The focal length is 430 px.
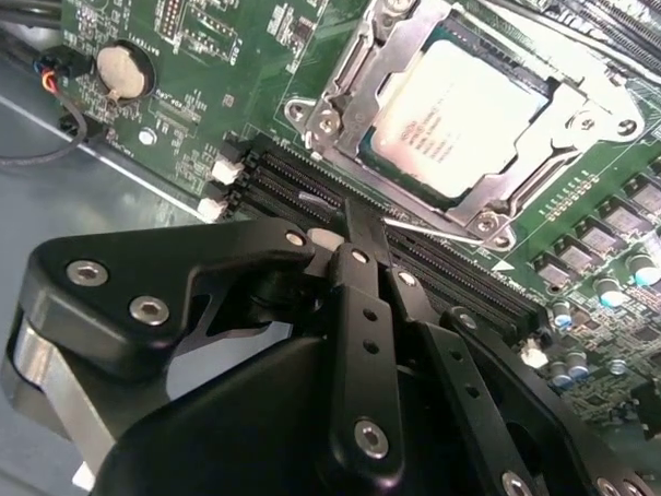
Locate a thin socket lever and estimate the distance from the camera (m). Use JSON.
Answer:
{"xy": [437, 233], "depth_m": 0.177}

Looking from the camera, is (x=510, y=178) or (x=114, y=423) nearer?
(x=114, y=423)

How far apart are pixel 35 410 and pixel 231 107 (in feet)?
0.410

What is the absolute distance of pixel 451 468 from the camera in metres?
0.075

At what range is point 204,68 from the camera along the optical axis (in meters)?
0.162

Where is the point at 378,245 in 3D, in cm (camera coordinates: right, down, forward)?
(1.6, -0.1, 14.1)

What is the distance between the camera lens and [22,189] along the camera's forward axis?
162 millimetres

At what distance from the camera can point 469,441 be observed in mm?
73

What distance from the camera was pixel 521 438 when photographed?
100 mm

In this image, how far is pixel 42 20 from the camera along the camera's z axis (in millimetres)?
175

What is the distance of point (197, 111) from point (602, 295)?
6.86 inches

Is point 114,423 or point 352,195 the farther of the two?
point 352,195

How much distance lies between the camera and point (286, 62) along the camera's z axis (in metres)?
0.153

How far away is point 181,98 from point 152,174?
4.2 cm

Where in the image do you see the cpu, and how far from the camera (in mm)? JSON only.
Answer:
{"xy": [458, 120], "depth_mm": 142}

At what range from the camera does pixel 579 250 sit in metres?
0.159

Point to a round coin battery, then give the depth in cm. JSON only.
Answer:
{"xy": [124, 72], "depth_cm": 16.4}

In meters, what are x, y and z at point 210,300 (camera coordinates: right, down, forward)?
(-0.026, 0.012, 0.095)

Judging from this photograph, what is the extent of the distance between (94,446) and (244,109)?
133 mm

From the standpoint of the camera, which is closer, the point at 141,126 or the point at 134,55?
the point at 134,55
